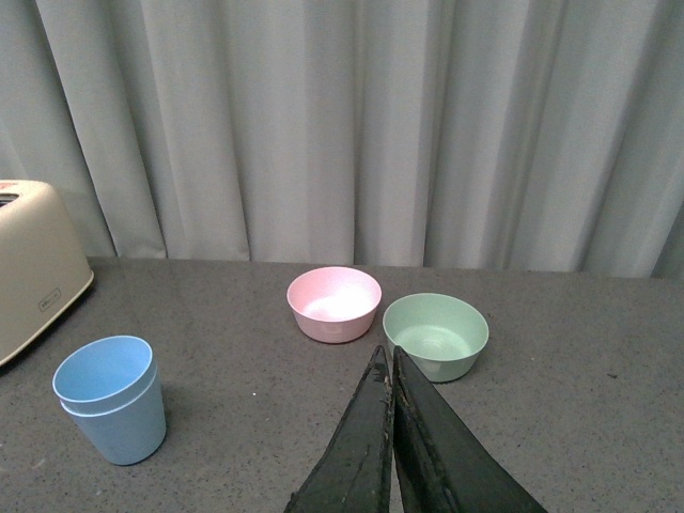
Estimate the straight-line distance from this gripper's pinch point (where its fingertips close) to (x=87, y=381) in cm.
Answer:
36.1

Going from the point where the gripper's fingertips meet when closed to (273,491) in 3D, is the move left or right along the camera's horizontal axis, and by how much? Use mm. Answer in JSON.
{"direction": "left", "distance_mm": 67}

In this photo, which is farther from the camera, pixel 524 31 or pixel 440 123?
pixel 440 123

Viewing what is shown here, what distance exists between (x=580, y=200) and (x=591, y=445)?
36.4 centimetres

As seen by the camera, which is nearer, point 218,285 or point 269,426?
point 269,426

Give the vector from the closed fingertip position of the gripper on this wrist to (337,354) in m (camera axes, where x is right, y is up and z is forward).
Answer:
(-0.014, -0.087, 0.405)

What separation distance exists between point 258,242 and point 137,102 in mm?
263

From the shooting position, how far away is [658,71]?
0.55 m

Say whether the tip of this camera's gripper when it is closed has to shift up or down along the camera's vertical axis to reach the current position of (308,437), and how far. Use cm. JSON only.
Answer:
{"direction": "down", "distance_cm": 14.6}

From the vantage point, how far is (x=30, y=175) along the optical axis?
613mm

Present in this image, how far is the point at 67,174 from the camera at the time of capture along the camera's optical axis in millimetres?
624

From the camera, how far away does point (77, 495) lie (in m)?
0.36

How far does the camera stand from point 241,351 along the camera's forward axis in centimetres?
51.2

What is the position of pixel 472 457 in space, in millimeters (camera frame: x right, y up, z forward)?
(20, -31, 66)

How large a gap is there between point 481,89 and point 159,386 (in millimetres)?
525

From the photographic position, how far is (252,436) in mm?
407

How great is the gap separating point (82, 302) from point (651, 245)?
84.3cm

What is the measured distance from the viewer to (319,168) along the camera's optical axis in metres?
0.60

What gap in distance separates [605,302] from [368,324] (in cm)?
34.9

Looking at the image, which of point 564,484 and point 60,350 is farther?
point 60,350

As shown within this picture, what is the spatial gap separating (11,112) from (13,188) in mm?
114

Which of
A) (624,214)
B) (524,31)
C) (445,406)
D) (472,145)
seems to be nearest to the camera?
(445,406)

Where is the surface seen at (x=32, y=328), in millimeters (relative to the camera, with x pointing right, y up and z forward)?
(-376, -81, 511)

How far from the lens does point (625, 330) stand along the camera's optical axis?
0.54m

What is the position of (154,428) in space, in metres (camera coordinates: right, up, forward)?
(-0.169, -0.149, 0.379)

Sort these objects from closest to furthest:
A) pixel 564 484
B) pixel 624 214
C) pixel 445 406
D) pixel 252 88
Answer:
pixel 445 406, pixel 564 484, pixel 252 88, pixel 624 214

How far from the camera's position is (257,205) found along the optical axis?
2.162 feet
